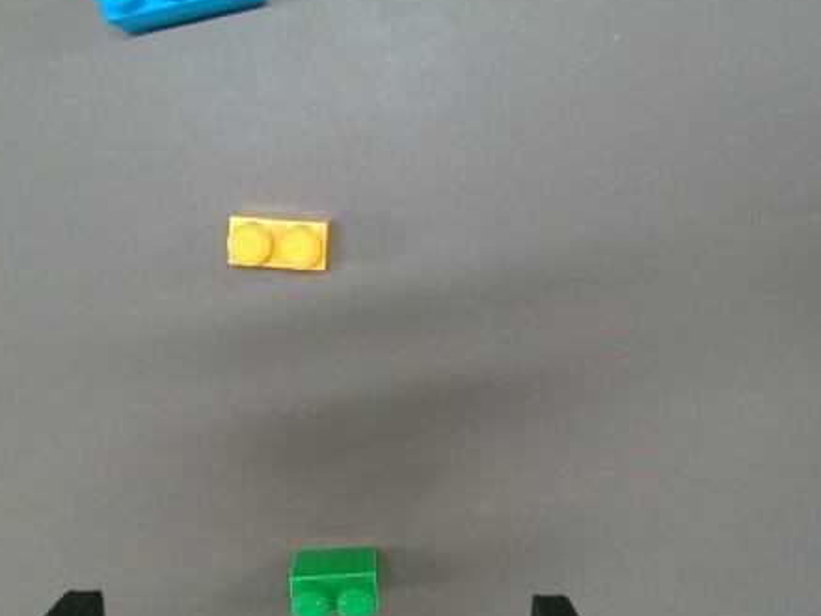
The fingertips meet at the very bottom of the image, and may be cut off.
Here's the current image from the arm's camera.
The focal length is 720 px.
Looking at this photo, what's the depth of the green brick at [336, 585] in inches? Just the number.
20.3
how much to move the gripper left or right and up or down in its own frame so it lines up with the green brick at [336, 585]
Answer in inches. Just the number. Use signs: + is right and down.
[-0.5, 5.7]
